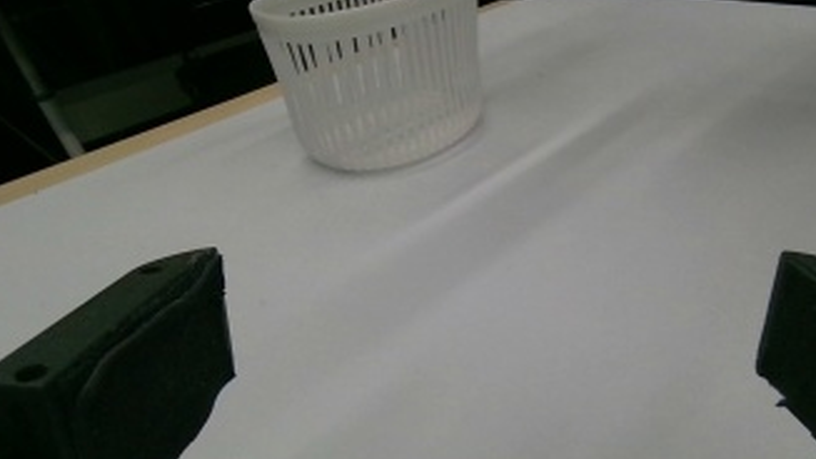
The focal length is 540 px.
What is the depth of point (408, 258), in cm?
26.1
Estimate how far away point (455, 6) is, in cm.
29.9
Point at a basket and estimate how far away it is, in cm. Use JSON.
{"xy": [370, 31], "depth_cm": 28.3}
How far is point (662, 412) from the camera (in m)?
0.181
